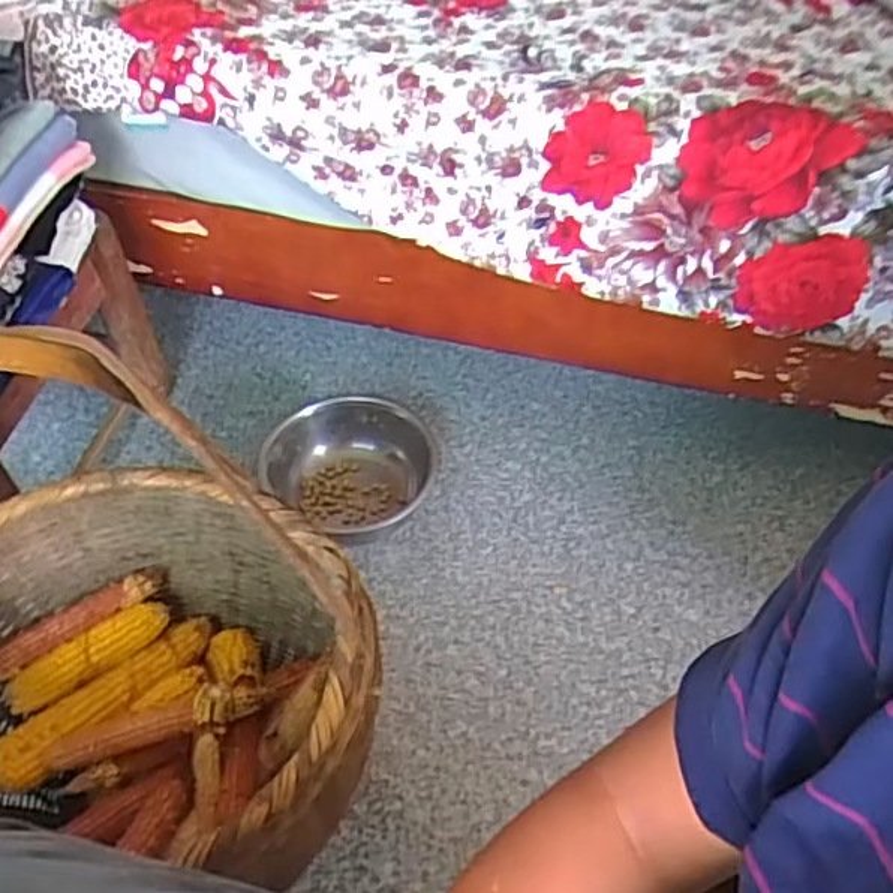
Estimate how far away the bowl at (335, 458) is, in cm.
111.2
